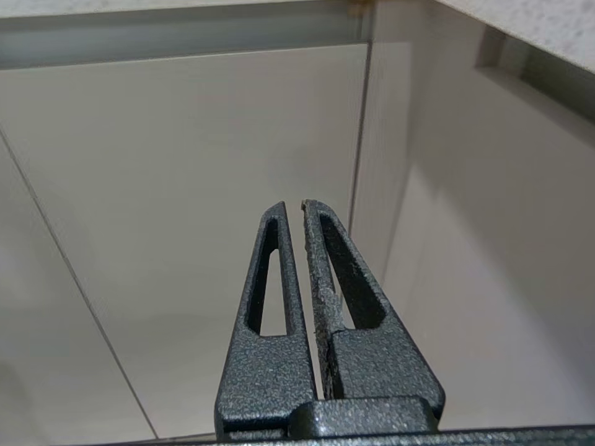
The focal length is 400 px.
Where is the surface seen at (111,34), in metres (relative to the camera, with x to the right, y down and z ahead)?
(-0.139, -0.140, 0.288)

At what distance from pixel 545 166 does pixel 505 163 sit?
0.03 meters

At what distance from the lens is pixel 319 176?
395 millimetres

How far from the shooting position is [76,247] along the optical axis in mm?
406

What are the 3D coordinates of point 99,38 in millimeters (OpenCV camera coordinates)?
(-148, -138, 288)

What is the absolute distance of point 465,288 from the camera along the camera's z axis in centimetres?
32.8

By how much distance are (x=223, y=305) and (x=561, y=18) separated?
420mm

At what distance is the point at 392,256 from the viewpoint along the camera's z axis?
0.47 m

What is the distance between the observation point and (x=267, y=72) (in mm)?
325

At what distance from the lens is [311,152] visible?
37.7cm

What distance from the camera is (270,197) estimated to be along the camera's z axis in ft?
1.32

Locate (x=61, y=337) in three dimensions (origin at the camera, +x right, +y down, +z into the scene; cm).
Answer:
(-30.4, 14.8, 49.1)

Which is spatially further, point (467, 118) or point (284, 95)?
point (284, 95)

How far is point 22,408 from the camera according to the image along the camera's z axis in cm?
58.1

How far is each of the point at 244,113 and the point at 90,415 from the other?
57.2 centimetres

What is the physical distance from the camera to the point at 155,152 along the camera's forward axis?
1.158 feet

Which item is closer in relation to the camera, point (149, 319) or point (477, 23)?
point (477, 23)

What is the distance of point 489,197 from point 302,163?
16.6 cm

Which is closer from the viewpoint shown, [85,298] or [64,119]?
[64,119]

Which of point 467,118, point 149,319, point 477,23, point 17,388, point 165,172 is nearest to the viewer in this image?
point 477,23

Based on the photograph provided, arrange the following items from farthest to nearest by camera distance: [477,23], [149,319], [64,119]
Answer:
[149,319], [64,119], [477,23]

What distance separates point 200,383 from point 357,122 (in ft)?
1.50

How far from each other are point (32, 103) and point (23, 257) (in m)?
0.18
